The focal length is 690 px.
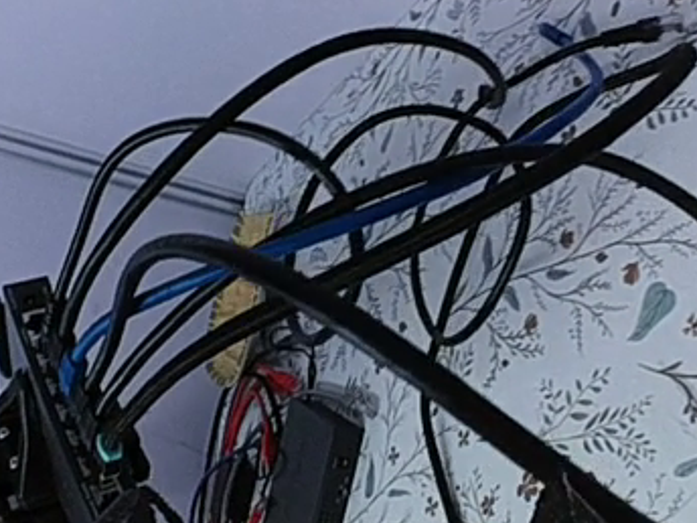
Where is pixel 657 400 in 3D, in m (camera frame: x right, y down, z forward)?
(0.144, 0.068, 0.300)

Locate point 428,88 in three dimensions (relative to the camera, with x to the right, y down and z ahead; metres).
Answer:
(0.067, -0.144, 0.562)

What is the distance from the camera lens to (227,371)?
0.79m

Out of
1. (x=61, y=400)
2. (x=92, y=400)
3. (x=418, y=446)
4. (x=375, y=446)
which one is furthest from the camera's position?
(x=375, y=446)

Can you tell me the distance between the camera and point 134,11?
2.103 ft

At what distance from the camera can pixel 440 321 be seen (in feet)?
1.55

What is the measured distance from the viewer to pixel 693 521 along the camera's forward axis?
26.4cm

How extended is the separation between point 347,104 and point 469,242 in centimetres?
30.6

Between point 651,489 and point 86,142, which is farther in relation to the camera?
point 86,142

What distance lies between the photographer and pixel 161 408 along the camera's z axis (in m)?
0.89

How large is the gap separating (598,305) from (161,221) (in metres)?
0.75

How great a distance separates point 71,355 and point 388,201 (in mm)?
154

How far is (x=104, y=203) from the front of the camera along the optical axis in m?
0.94

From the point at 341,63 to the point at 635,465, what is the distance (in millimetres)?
535

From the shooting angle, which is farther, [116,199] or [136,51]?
[116,199]

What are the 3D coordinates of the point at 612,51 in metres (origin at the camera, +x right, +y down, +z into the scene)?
(0.155, -0.118, 0.368)

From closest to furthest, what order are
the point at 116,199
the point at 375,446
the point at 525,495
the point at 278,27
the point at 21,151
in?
the point at 525,495 < the point at 375,446 < the point at 278,27 < the point at 21,151 < the point at 116,199

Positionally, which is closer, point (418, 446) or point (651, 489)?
point (651, 489)

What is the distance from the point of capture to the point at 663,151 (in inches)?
12.73

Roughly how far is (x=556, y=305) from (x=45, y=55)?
0.63 metres

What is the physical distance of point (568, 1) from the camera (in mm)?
412

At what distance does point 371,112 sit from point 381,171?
0.263 feet

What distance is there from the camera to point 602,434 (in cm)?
32.6
